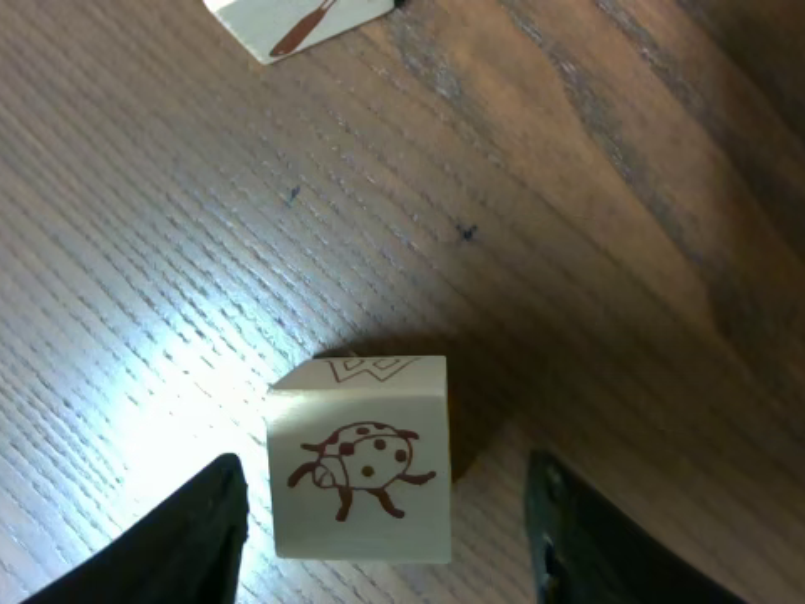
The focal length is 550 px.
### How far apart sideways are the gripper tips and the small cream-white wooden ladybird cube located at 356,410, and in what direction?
0.003 meters to the left

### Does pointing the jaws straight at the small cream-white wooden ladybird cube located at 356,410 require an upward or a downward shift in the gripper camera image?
up

